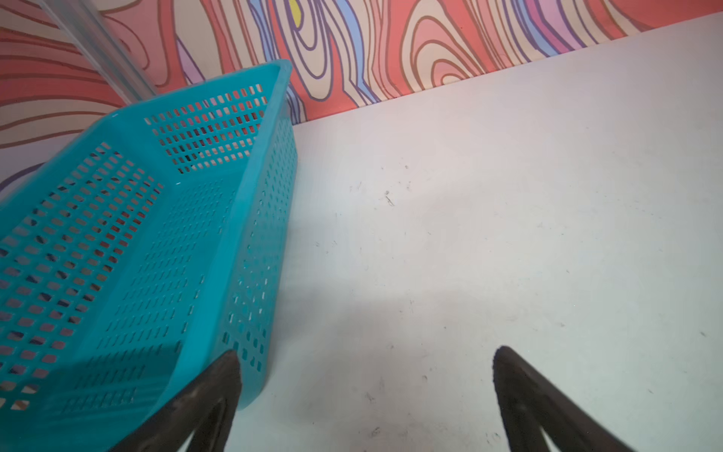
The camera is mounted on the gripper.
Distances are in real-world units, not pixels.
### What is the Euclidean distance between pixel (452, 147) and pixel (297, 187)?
Close to 19.6 cm.

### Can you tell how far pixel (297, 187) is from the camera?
That's 32.3 cm.

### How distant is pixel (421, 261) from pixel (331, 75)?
~33.8 cm

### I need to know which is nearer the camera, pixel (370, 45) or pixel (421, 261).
Pixel (421, 261) sits closer.

